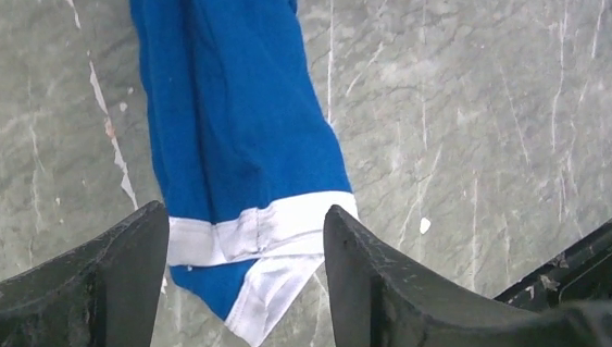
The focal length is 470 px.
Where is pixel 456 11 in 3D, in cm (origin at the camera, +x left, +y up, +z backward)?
(-10.5, 11.5, -33.8)

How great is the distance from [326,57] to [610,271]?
308 mm

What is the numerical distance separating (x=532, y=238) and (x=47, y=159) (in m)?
0.340

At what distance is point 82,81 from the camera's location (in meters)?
0.207

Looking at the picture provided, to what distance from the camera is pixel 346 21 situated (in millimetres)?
287

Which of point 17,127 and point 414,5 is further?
point 414,5

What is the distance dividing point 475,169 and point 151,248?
0.275 meters

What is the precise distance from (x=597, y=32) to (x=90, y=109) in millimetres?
432

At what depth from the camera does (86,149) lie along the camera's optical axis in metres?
0.208

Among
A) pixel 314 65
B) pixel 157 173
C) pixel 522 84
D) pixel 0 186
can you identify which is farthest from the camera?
pixel 522 84

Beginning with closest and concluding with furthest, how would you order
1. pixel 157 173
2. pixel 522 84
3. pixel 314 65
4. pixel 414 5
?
pixel 157 173, pixel 314 65, pixel 414 5, pixel 522 84

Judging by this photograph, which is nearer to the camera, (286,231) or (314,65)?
(286,231)

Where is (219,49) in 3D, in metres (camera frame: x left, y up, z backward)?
(0.041, 0.057, -0.213)

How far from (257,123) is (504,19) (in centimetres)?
24.6

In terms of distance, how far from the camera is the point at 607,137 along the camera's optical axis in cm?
43.3

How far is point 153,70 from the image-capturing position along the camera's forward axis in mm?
212

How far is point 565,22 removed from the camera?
1.335 feet

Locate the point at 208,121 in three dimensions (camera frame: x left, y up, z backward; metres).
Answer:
(0.046, 0.024, -0.216)

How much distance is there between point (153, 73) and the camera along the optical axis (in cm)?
21.2

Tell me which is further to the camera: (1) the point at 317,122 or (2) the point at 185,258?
(1) the point at 317,122

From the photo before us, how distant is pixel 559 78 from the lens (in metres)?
0.400

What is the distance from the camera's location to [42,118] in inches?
7.81

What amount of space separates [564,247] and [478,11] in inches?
7.89
